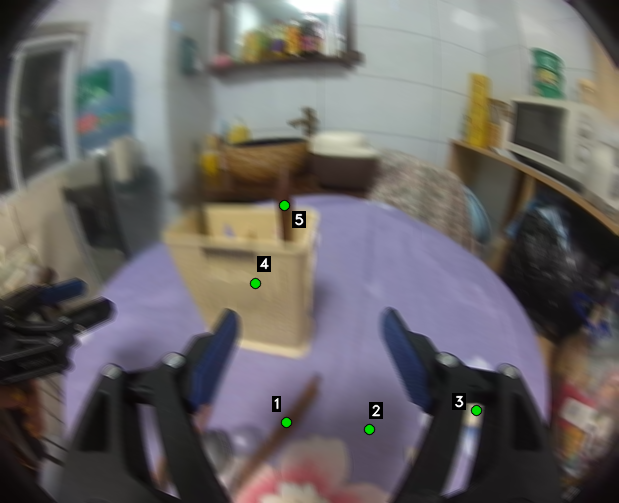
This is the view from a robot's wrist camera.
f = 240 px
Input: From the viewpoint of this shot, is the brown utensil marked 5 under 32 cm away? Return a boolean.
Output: True
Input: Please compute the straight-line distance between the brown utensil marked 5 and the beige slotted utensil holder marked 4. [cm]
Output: 7.6 cm.
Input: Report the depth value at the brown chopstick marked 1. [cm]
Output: 18.4 cm.
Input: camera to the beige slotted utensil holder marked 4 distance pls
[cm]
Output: 19.8 cm.
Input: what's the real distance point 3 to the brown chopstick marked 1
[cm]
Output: 20.6 cm.
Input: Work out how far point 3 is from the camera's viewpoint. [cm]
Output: 16.8 cm.
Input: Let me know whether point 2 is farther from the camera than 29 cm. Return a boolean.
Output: False
